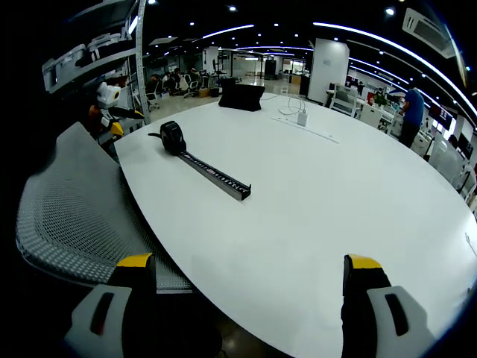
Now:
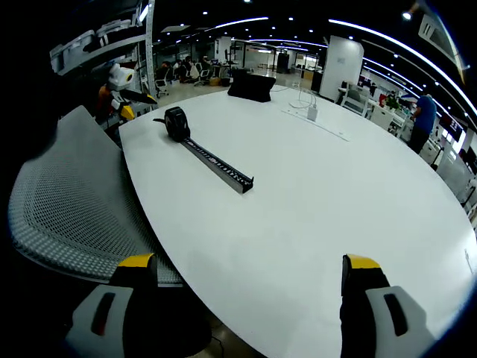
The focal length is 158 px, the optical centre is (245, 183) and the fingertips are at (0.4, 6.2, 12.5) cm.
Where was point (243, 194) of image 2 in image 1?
[241, 201]
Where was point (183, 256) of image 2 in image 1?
[188, 262]
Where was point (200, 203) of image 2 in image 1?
[201, 212]
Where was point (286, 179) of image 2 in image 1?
[281, 184]
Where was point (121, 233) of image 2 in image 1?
[125, 243]
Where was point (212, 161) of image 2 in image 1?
[210, 172]
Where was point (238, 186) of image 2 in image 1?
[237, 193]
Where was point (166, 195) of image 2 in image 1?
[168, 206]
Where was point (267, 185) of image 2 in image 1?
[263, 191]
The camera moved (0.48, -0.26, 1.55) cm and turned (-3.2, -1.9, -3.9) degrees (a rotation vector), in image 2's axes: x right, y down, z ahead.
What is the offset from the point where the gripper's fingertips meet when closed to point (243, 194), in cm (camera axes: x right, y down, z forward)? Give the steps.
Same point in image 1: (241, 201)
Lens distortion: small
Without the rotation = (241, 201) rotated by (3.2, 1.9, 3.9) degrees = (245, 192)
Disparity in x = 245 - 243 = 2 px, too small to triangulate
Depth by eye: about 27.3 cm
Right of the camera = (x - centre x) * depth / focal length = (243 - 245) * 27.3 / 158 = -0.3 cm
Down from the camera = (y - centre y) * depth / focal length = (194 - 183) * 27.3 / 158 = 1.9 cm
From the fingertips = (right, down, depth) - fingertips = (-0.3, 1.9, 27.3) - (0.4, 6.2, 12.5) = (-0.7, -4.3, 14.8) cm
Between the fingers? no
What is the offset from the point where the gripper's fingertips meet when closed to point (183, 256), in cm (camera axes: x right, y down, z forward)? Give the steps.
Same point in image 1: (188, 262)
Lens distortion: too large to triangulate
Depth by eye: about 18.7 cm
Right of the camera: about -8.3 cm
Down from the camera: about 10.0 cm
From the fingertips = (right, down, depth) - fingertips = (-8.3, 10.0, 18.7) - (0.4, 6.2, 12.5) = (-8.7, 3.8, 6.2) cm
Between the fingers? no
